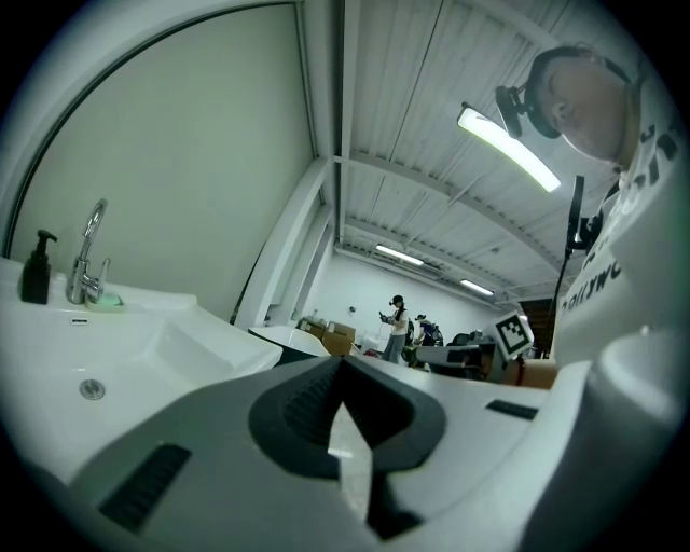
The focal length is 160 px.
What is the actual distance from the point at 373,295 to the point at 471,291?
288.3 centimetres

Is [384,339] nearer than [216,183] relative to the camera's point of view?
No

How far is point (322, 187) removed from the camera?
87.41 inches

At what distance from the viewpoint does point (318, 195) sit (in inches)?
92.65

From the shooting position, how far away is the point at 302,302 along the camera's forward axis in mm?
3060

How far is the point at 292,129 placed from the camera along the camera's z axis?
104.3cm

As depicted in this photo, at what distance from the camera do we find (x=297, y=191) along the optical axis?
5.145 ft

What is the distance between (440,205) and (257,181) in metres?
2.399

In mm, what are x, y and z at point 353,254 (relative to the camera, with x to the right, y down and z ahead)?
(224, -533, 4061)

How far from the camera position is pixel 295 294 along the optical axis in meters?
2.354

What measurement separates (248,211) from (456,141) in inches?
80.50

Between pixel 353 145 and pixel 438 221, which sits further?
pixel 438 221

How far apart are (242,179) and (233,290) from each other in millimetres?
865

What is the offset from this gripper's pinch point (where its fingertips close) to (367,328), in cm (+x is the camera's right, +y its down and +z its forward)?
(56.0, 124.6, 378.5)

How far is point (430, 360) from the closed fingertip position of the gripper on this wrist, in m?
0.184

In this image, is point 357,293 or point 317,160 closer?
point 317,160

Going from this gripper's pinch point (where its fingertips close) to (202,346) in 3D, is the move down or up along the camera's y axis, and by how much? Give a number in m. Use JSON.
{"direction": "down", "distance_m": 0.154}

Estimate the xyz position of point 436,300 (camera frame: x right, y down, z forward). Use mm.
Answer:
(2499, 661, 4051)

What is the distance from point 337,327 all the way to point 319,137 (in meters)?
2.942

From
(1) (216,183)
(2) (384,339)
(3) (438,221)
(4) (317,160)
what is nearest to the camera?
(1) (216,183)

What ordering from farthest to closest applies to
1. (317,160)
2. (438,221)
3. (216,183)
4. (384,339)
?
(384,339), (438,221), (317,160), (216,183)

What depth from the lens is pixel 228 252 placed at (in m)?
0.992

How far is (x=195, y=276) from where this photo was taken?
76.1cm

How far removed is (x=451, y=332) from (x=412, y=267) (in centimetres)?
216.6

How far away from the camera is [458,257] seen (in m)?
3.238

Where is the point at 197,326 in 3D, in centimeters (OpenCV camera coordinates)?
(-52.2, 17.9, 45.0)

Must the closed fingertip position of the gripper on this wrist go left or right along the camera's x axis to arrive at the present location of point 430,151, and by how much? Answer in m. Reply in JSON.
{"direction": "right", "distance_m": 0.946}
